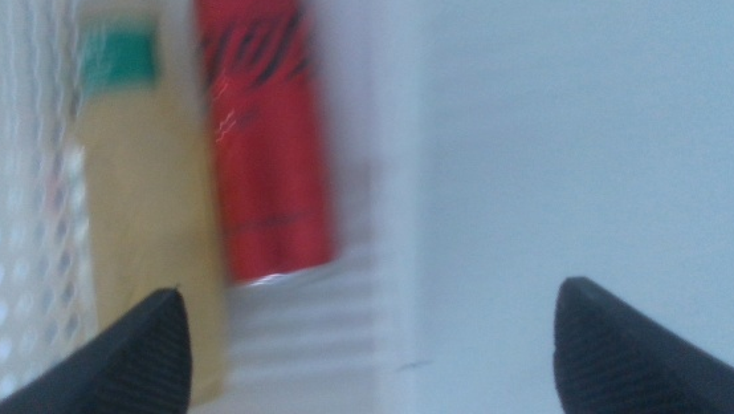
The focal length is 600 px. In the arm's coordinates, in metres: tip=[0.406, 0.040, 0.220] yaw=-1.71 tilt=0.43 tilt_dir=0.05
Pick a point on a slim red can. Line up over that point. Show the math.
Slim red can: at (262, 122)
Going straight down, the gripper lands at: (397, 245)
Error right in the image ≈ -0.056 m
Error up in the image ≈ 0.061 m
Image right, in the arm's axes = (cos(yaw), sin(yaw)) = (cos(-1.71), sin(-1.71)) = (-0.139, -0.990)
Image up, in the arm's axes = (-sin(yaw), cos(yaw)) = (0.990, -0.139)
Move = error right * image right + error up * image up = -0.056 * (-0.139, -0.990) + 0.061 * (0.990, -0.139) = (0.068, 0.047) m
Goal = tip + move = (0.406, 0.040) + (0.068, 0.047) = (0.474, 0.087) m
Length of the move = sqrt(0.068^2 + 0.047^2) = 0.083 m
Lined up before moving (within 0.02 m)? 0.083 >= 0.02, so no
